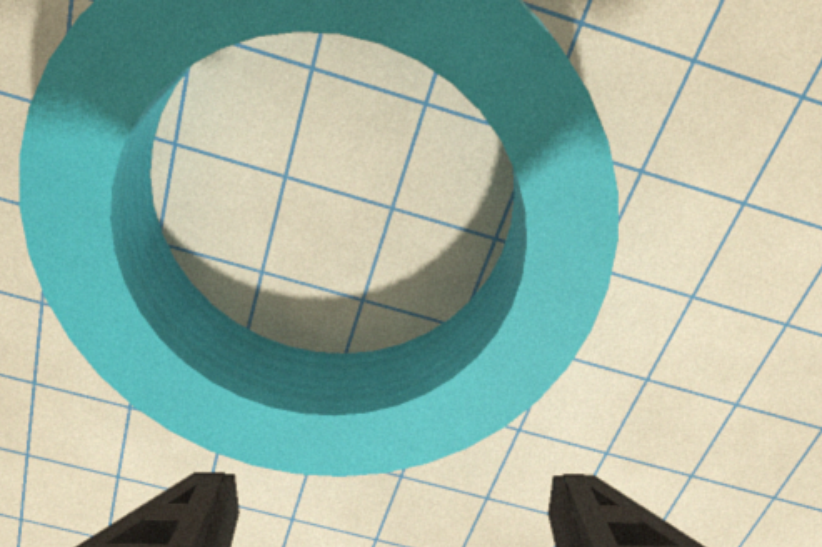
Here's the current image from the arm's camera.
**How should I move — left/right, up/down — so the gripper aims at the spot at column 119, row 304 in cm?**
left: 5.3 centimeters, up: 0.2 centimeters

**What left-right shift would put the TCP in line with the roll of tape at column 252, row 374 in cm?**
left: 3.1 centimeters

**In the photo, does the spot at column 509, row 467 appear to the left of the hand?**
no

